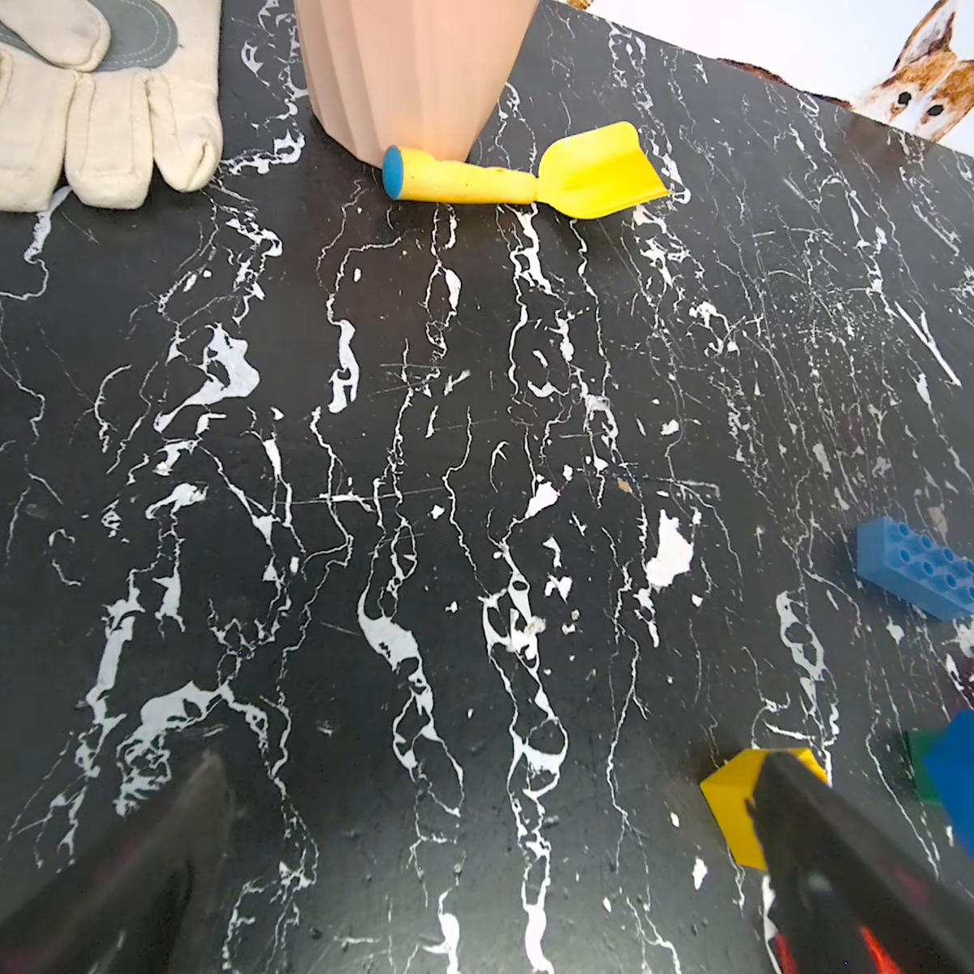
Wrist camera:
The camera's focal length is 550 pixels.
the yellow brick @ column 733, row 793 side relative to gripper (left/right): Right.
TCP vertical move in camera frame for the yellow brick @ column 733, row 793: Down.
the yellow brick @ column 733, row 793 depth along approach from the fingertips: 3.4 inches.
